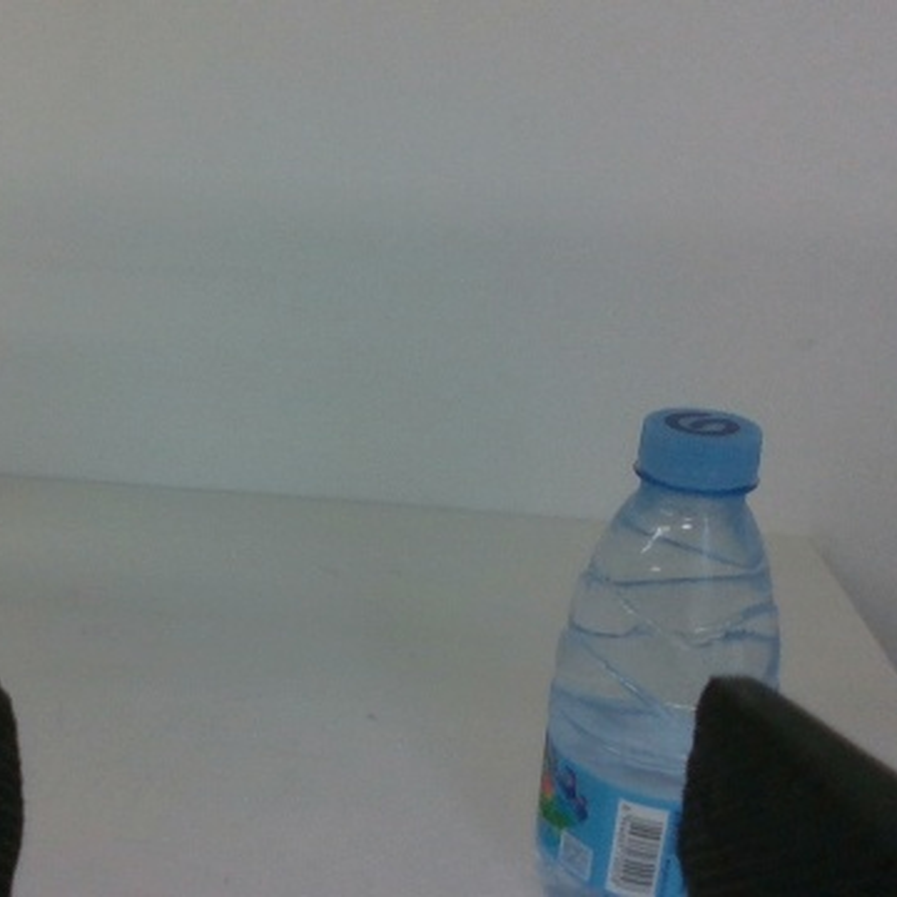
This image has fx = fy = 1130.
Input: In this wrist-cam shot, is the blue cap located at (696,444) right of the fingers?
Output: Yes
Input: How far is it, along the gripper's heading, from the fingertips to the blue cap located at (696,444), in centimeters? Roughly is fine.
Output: 19 cm more.
